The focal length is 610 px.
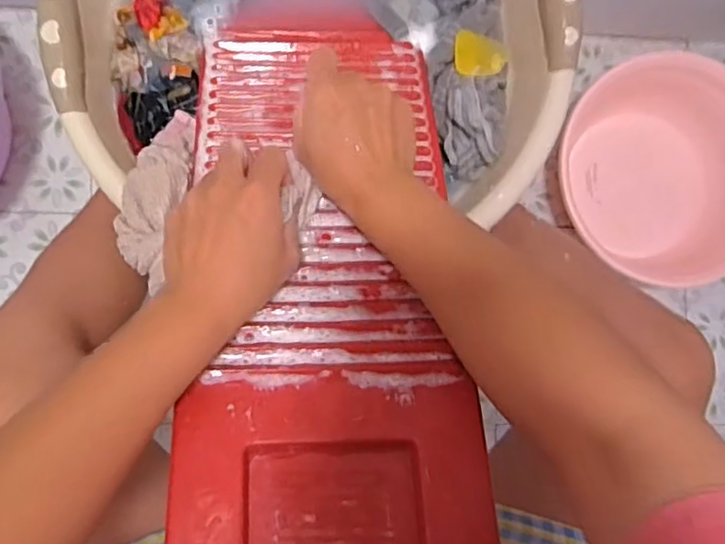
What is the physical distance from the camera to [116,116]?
525mm

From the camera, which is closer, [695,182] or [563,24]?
[563,24]

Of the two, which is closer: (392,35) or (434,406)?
(434,406)

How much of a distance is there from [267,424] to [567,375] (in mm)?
181

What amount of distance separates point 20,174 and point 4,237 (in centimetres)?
9.4

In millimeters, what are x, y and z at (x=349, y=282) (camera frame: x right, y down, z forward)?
(-10, 8, 430)

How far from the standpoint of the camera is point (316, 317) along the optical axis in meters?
0.409

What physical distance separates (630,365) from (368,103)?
235 mm

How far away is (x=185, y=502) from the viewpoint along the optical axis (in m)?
0.346

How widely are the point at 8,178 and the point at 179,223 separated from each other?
635 millimetres

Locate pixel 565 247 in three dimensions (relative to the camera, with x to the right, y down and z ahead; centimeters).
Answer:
(22.9, -2.6, 70.6)

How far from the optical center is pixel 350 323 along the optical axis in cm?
40.9

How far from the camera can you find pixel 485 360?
35.7cm

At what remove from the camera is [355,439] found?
0.379 meters

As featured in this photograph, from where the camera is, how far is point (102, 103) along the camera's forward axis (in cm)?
51.0

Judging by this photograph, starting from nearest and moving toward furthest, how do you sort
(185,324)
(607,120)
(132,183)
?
(185,324) → (132,183) → (607,120)

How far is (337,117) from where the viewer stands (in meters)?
0.415

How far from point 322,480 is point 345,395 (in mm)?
55

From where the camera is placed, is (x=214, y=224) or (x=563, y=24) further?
(x=563, y=24)

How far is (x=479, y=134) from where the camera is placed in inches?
20.82

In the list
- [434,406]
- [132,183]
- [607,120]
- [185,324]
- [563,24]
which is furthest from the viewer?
[607,120]

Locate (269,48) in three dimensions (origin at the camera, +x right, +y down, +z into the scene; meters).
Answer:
(-0.084, -0.198, 0.552)

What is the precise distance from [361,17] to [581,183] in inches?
21.02
